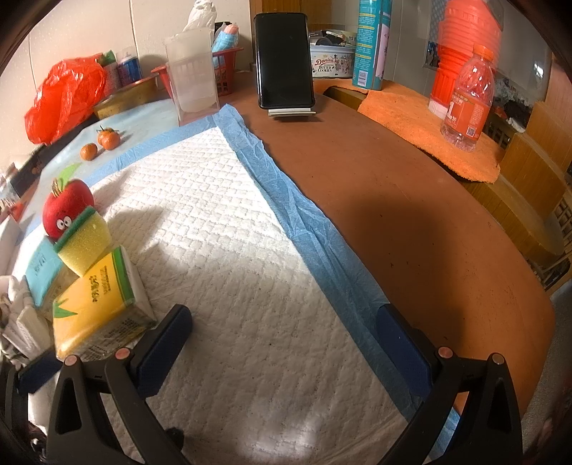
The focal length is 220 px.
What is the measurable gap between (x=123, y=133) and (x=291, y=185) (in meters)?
0.358

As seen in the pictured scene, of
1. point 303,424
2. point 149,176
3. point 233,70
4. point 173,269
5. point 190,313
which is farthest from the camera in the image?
point 233,70

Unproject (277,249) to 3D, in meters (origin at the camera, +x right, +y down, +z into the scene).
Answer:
(-0.004, 0.005, 0.135)

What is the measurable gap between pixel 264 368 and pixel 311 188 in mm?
132

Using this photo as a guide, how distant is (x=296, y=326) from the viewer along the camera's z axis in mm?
108

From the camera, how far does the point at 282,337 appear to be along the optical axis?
105mm

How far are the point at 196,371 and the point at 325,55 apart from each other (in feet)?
1.847

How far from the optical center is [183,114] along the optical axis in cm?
28.6

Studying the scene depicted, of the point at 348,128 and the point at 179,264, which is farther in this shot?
the point at 348,128

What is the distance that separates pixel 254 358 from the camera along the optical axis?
0.098 metres

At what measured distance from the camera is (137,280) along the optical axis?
0.110 meters

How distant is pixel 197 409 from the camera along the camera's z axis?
80mm

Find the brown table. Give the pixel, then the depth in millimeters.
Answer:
(411, 215), 152 millimeters

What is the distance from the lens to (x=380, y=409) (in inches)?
3.13

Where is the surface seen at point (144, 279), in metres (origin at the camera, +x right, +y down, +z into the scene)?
(-0.092, 0.025, 0.122)

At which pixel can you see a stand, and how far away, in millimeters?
(291, 112), 243 millimeters

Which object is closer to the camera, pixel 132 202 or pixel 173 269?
pixel 173 269

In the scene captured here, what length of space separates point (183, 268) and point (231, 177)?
8.8 centimetres

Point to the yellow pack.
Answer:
(97, 304)

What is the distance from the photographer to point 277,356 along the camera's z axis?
0.099 metres
